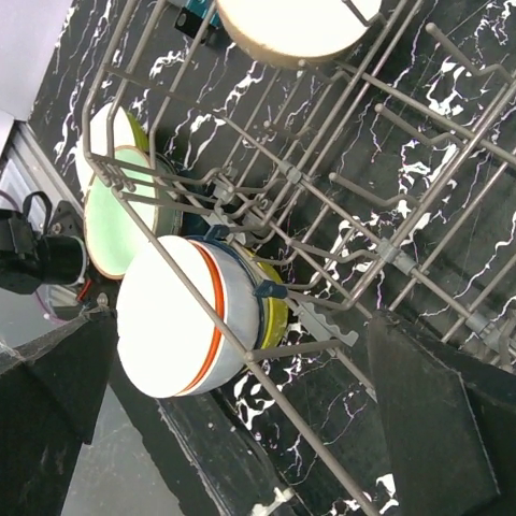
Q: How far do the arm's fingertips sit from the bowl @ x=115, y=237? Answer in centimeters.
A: Close to 33.3 cm.
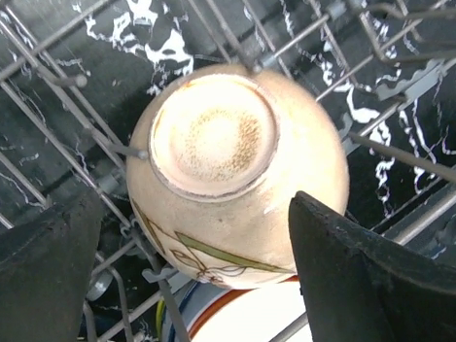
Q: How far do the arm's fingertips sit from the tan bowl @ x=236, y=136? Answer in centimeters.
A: Close to 4.1 cm.
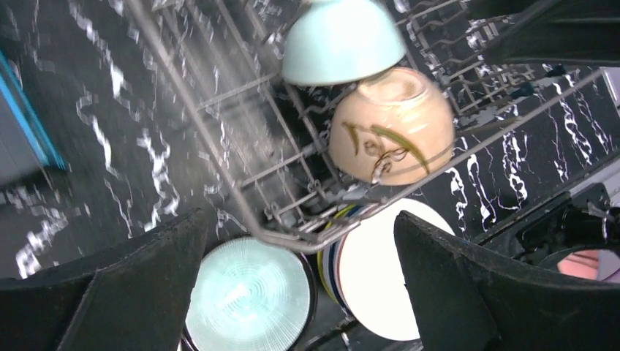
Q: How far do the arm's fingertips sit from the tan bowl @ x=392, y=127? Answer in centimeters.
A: Close to 13.5 cm.
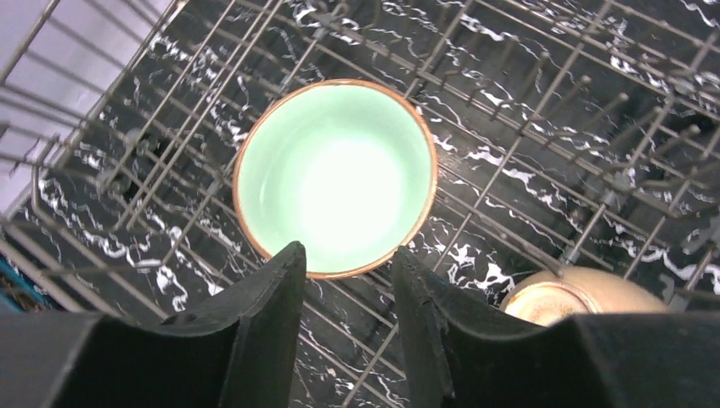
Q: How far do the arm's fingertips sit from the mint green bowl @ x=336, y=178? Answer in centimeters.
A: Close to 9.6 cm.
